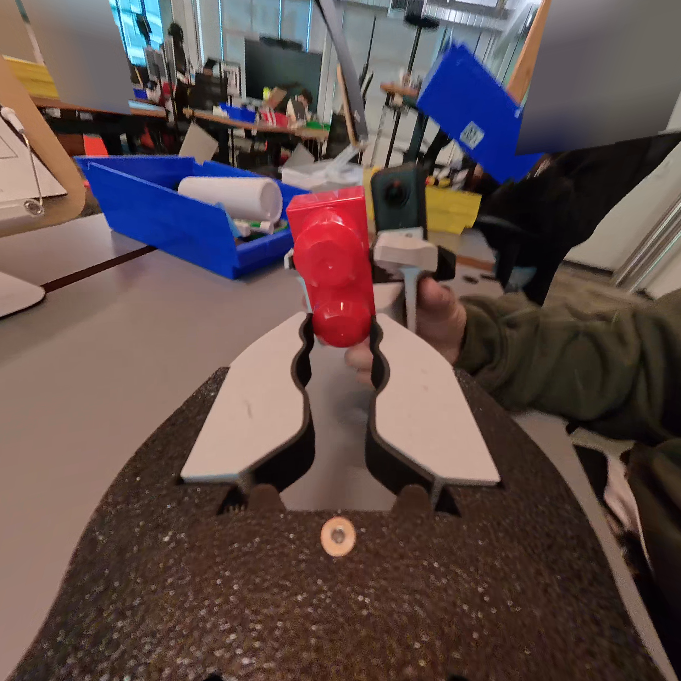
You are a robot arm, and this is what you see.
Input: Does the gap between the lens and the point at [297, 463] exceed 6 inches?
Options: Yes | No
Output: No
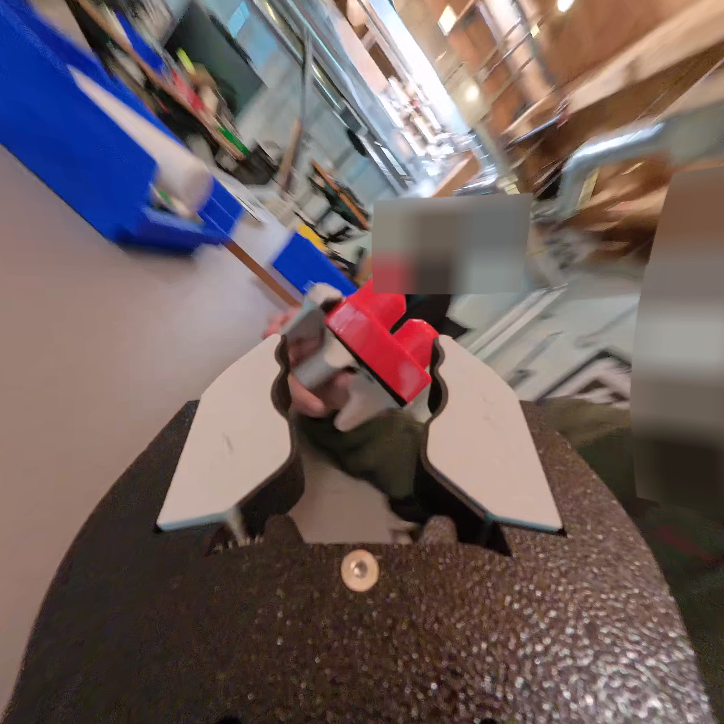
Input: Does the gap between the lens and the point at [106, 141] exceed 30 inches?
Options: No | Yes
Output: No
